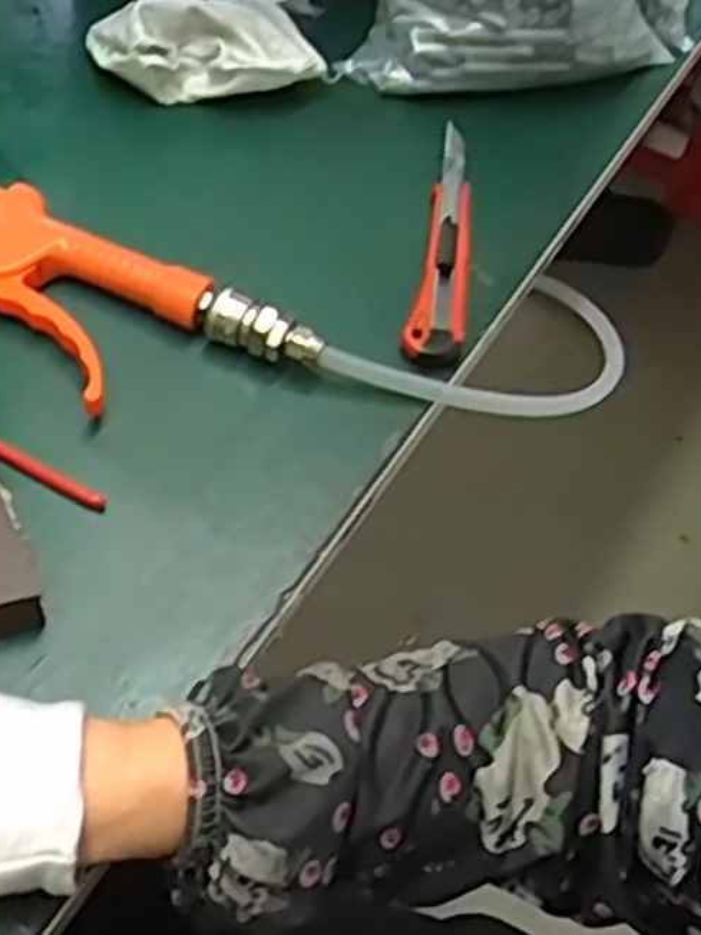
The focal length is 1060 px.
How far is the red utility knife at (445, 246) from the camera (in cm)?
49.1
